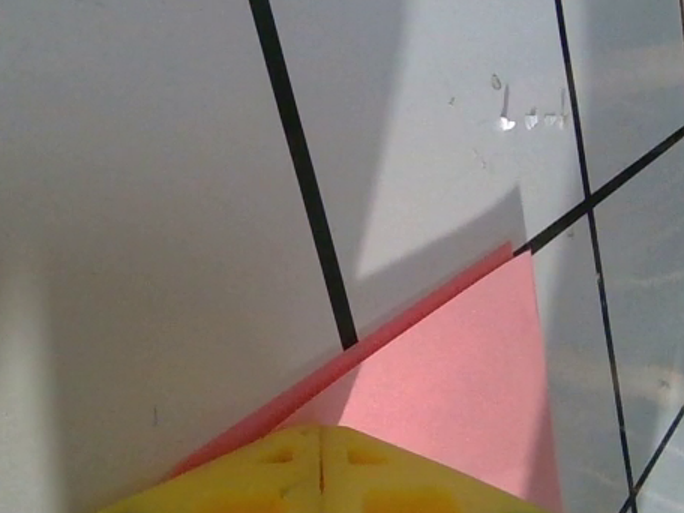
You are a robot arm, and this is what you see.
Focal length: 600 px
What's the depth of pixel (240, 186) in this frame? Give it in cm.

8.8 cm

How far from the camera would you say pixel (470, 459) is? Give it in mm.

132 mm

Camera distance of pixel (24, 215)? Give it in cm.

6.7 cm

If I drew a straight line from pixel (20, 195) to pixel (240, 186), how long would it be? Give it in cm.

3.1 cm

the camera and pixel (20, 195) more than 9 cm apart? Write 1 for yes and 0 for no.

0

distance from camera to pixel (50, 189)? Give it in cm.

6.9 cm

